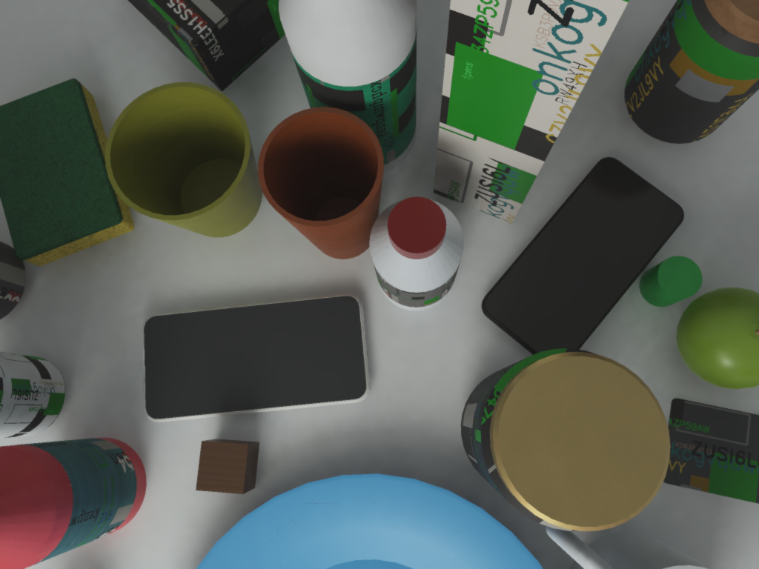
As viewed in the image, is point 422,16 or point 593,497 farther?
point 422,16

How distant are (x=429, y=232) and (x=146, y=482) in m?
0.26

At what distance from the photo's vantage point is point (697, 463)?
0.40 metres

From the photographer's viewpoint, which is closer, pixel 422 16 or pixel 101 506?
pixel 101 506

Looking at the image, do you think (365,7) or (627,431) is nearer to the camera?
(627,431)

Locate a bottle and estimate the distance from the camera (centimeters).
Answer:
(416, 252), 31.7 centimeters

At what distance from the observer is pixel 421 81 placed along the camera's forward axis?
1.504ft

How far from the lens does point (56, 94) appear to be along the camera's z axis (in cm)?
44.4

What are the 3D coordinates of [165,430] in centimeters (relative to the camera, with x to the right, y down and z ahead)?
(-14.2, 9.7, 41.9)

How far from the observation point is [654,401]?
263 millimetres

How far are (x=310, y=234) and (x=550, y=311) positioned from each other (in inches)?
6.64

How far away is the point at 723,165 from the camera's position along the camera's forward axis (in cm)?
43.4

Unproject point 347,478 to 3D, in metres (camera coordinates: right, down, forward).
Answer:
(-0.019, 0.118, 0.384)

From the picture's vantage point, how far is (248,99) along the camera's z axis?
1.519ft

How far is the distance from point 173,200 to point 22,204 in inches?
3.98

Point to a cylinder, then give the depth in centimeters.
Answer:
(671,281), 38.8 centimeters

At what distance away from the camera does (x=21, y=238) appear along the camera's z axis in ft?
1.39

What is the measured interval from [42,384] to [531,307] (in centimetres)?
31.7

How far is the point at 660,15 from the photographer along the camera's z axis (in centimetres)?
45.9
